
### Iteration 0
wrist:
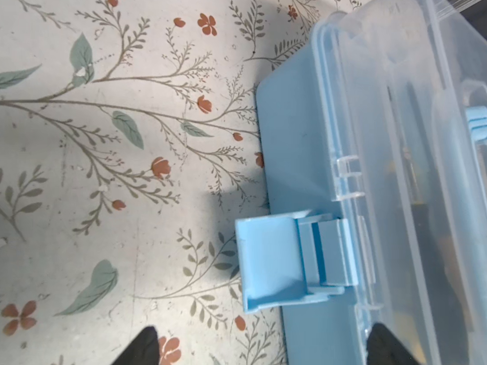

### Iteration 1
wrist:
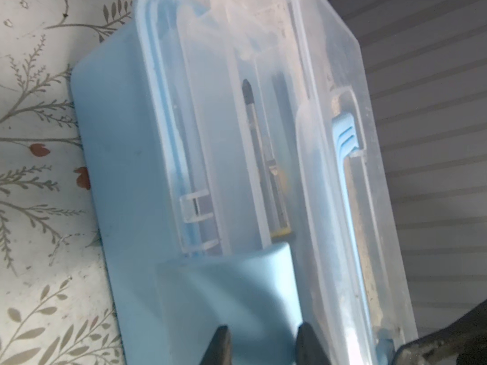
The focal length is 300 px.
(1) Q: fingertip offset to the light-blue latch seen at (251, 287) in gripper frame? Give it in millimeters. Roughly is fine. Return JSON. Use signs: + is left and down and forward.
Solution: {"left_mm": 3, "down_mm": -11, "forward_mm": 11}
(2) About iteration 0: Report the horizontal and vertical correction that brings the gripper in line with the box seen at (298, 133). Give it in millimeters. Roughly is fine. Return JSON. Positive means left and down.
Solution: {"left_mm": -26, "down_mm": -19}
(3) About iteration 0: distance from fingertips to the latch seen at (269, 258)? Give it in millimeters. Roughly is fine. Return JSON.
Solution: {"value_mm": 75}
